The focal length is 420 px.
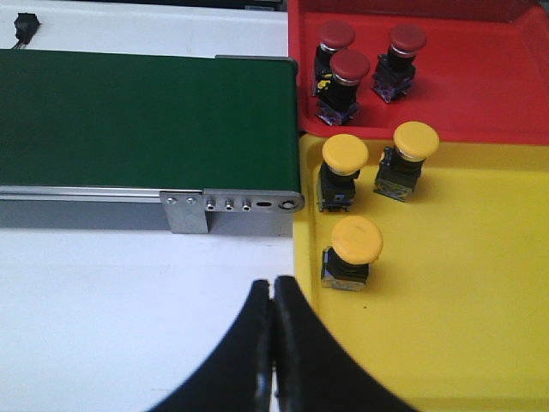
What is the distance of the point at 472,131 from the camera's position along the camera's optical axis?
1.378ft

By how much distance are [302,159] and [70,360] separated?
0.25m

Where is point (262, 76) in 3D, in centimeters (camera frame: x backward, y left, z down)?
(-39.3, 0.8, -11.1)

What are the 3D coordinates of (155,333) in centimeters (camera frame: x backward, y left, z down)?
(-33.7, 9.2, 10.9)

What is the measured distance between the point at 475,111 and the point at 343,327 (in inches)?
11.56

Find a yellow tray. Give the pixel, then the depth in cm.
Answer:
(462, 344), 34.0 cm

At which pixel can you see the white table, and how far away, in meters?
(129, 317), 0.342 meters

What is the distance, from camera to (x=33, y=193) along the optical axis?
326mm

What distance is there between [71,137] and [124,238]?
0.10 meters

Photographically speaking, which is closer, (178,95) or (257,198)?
(257,198)

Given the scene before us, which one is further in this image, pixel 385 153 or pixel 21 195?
pixel 385 153

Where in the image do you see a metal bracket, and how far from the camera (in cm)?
(232, 209), 33.7 cm

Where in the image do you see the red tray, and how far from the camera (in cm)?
[498, 94], 49.2 cm

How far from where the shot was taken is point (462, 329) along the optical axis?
1.137ft

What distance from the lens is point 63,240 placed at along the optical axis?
37.4cm

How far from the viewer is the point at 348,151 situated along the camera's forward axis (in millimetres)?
343

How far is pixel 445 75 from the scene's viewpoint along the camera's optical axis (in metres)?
0.51

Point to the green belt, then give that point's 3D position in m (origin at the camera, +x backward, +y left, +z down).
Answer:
(146, 116), at (-0.362, 0.107, -0.068)

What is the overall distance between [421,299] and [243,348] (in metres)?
0.32

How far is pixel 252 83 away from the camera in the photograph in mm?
388

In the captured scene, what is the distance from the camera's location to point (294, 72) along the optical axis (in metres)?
0.40

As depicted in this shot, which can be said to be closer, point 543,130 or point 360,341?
point 360,341
